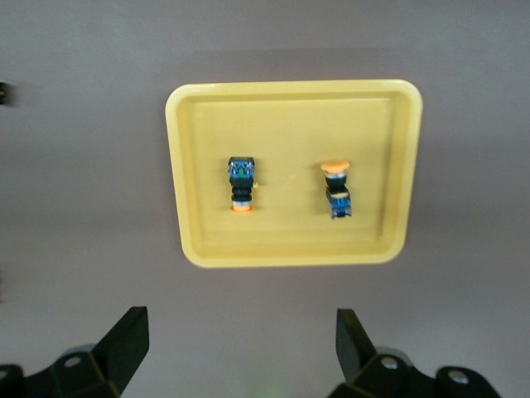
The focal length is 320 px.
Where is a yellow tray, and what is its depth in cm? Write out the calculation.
Pixel: (293, 126)
Endpoints: (173, 176), (413, 170)
Size in pixels = √((413 - 173)² + (176 - 170)²) = 240 px
Real size ≈ 33.3 cm
Depth = focal length · real size / size in pixels = 320 · 33.3 / 240 = 44.4 cm
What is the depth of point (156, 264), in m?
0.52
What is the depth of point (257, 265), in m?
0.49
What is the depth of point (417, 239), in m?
0.51
